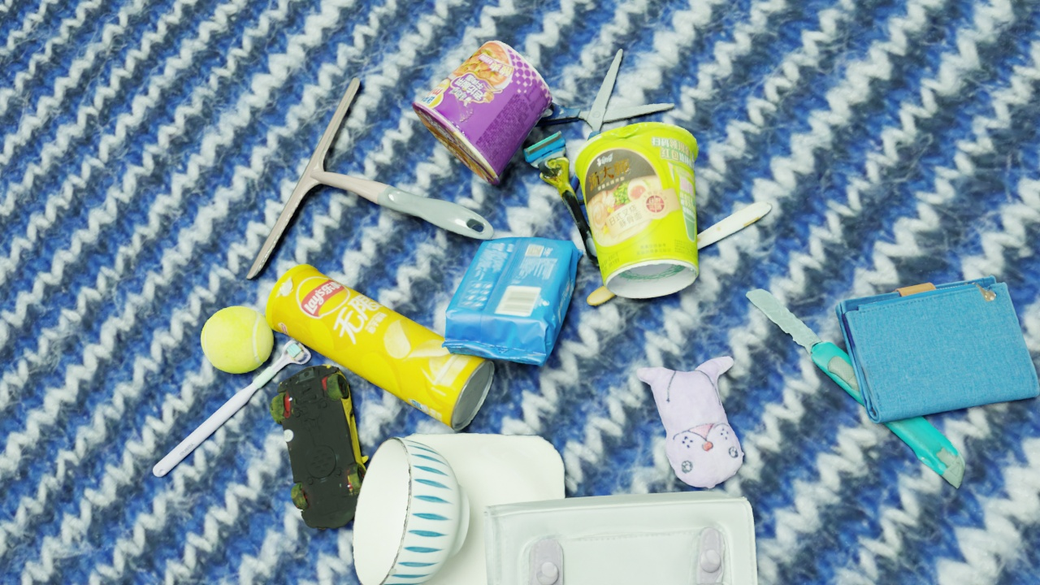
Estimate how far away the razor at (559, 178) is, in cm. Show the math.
Opposite edges: (533, 144), (596, 262)
Physical size parallel to the image plane ≈ 12.7 cm
Size in pixels = √((596 − 533)² + (262 − 144)²) = 134 px
Focal length ≈ 750 px
Distance = focal length × physical size ÷ size in pixels = 750 × 12.7 ÷ 134 = 71.1 cm
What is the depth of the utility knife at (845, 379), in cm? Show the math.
Opposite edges: (755, 289), (962, 480)
Physical size parallel to the image plane ≈ 23.5 cm
Size in pixels = √((962 − 755)² + (480 − 289)²) = 282 px
Distance = focal length × physical size ÷ size in pixels = 750 × 23.5 ÷ 282 = 62.5 cm
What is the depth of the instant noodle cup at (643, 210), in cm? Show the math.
Opposite edges: (637, 122), (636, 299)
Physical size parallel to the image plane ≈ 15.2 cm
Size in pixels = √((637 − 636)² + (299 − 122)²) = 177 px
Distance = focal length × physical size ÷ size in pixels = 750 × 15.2 ÷ 177 = 64.4 cm
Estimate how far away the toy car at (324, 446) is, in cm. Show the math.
Opposite edges: (303, 370), (342, 526)
Physical size parallel to the image plane ≈ 14.8 cm
Size in pixels = √((342 − 303)² + (526 − 370)²) = 161 px
Distance = focal length × physical size ÷ size in pixels = 750 × 14.8 ÷ 161 = 68.9 cm
